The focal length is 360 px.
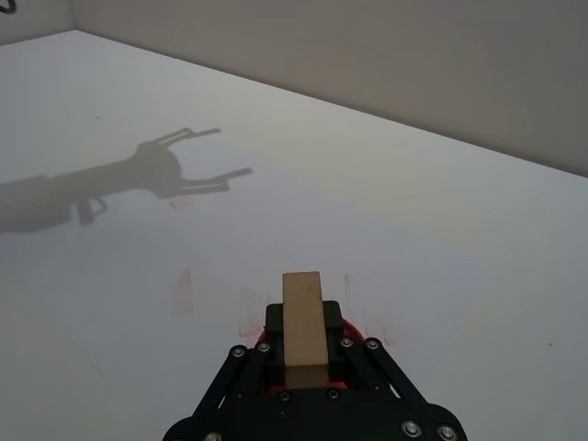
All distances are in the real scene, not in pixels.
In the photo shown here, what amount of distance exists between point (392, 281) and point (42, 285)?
0.237m

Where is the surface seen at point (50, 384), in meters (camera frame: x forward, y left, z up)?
(0.193, 0.133, -0.088)

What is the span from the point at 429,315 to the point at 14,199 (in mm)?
343

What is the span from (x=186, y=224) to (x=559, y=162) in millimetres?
362

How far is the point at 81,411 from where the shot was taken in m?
0.183

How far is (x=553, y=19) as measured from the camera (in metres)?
0.303

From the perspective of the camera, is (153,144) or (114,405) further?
(153,144)

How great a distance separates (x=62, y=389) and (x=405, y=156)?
0.329 m

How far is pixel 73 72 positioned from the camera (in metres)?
0.518

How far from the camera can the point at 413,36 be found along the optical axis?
1.209 ft

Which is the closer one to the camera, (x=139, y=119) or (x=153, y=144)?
(x=153, y=144)

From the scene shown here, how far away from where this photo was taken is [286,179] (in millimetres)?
330

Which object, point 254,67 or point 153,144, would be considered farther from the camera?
point 254,67

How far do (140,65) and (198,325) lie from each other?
477 millimetres

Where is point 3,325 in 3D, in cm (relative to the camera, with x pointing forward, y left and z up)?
(21.8, 17.9, -6.4)

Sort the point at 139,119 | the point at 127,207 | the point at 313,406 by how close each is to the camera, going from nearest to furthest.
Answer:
the point at 313,406 → the point at 127,207 → the point at 139,119

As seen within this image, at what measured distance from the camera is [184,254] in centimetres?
26.3

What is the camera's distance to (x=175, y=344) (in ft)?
0.693

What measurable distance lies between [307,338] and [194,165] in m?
0.244

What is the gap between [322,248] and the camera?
0.268 meters

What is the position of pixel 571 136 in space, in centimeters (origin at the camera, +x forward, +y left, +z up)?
(34.0, -26.3, 8.0)

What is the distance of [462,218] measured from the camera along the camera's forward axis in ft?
0.976

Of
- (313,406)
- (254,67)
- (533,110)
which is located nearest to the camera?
(313,406)
